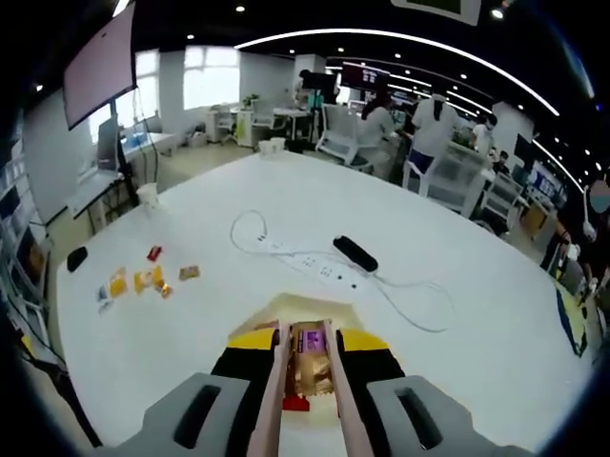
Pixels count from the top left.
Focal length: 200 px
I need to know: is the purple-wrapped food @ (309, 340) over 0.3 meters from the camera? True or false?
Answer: False.
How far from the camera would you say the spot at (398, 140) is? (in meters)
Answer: Approx. 2.095 meters.
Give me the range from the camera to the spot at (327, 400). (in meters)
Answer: Approx. 0.204 meters.
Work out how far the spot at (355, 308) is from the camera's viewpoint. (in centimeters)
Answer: Approx. 30.3 centimeters.
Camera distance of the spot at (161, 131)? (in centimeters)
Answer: Approx. 322.4 centimeters.
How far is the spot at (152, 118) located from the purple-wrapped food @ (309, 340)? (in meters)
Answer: Approx. 5.161 meters.
